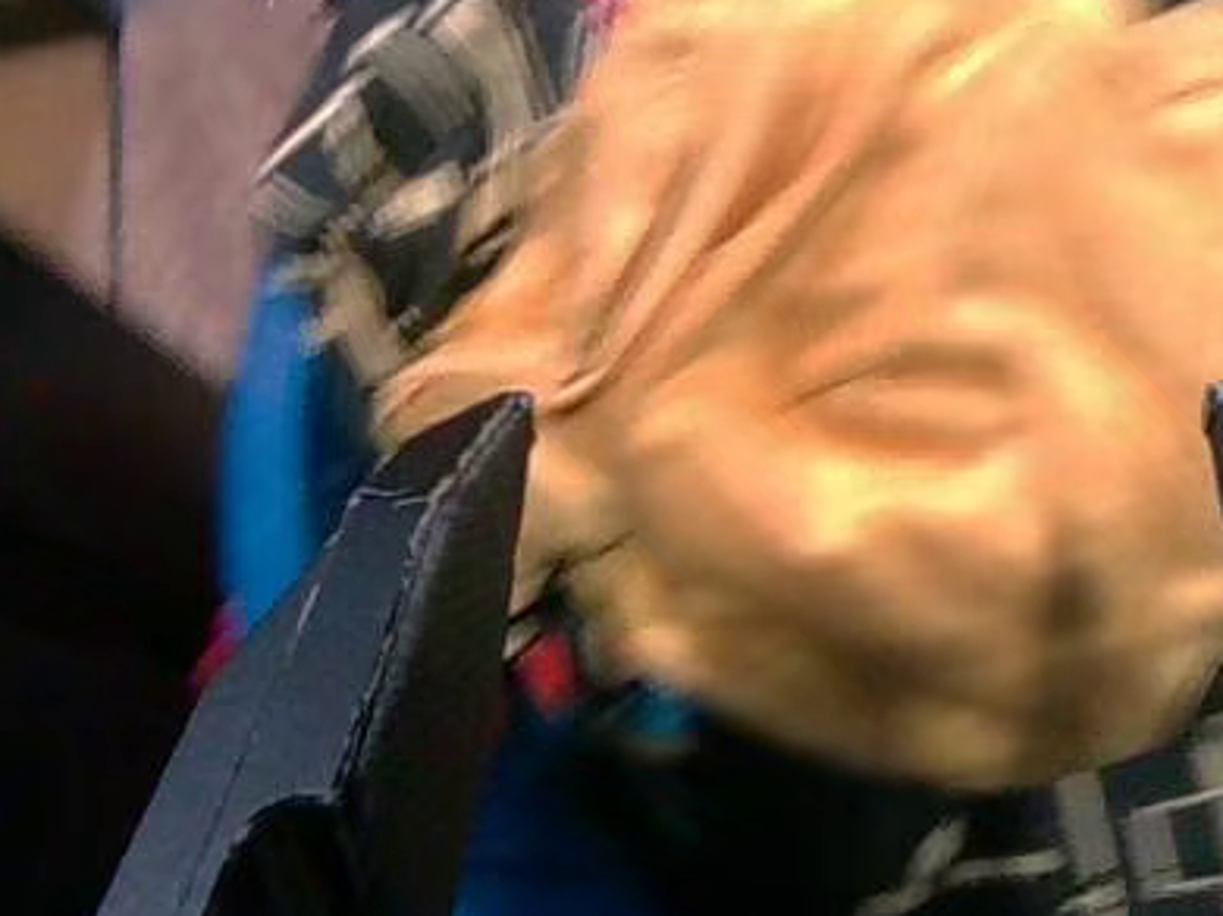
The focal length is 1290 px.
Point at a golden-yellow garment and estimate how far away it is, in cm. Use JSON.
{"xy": [910, 224], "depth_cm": 18.0}
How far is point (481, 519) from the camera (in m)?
0.097
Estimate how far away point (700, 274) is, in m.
0.189
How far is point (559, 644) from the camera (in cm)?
24.5
